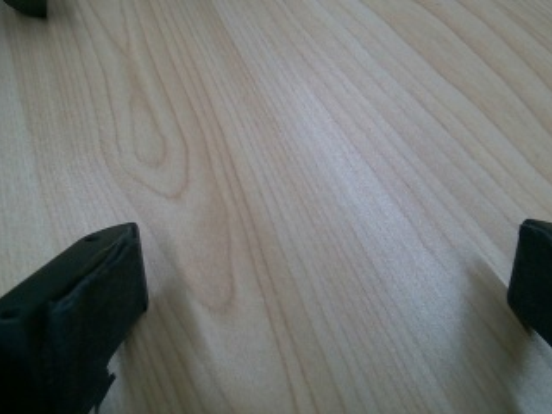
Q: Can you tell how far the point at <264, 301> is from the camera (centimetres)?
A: 9.5 cm
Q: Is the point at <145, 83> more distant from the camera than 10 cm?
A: yes
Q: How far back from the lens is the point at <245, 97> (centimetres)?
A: 12.7 cm
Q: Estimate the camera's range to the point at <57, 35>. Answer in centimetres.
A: 14.5 cm
